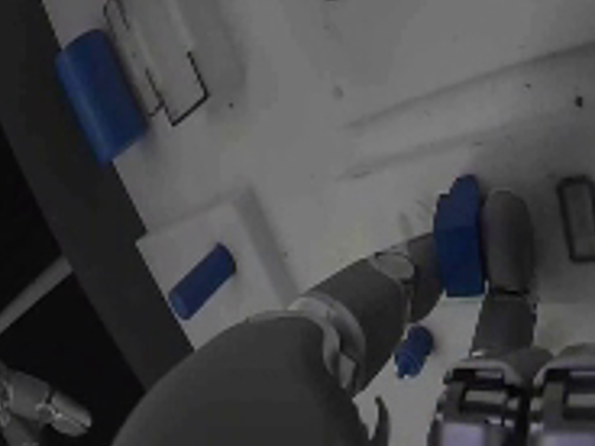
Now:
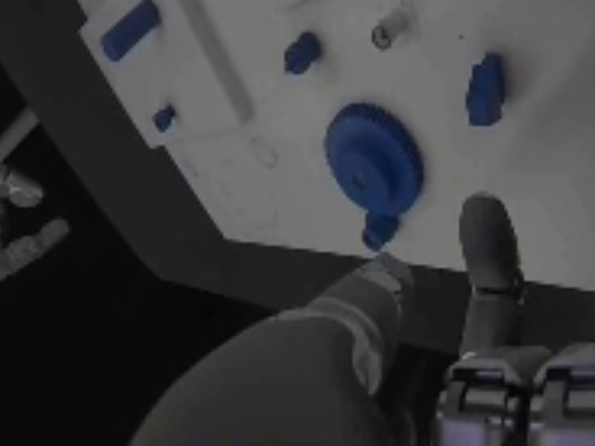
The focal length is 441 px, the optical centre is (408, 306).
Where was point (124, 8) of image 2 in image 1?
[195, 253]
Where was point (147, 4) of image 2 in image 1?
[221, 253]
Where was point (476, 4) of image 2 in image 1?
out of view
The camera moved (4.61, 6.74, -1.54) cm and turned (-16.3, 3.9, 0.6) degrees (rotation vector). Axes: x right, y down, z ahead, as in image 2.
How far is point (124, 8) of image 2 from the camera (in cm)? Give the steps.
In image 1: (195, 253)
Lens distortion: too large to triangulate
Depth ~ 23.7 cm
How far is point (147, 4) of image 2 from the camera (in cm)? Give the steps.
In image 1: (221, 253)
Lens distortion: too large to triangulate
Depth ~ 22.2 cm
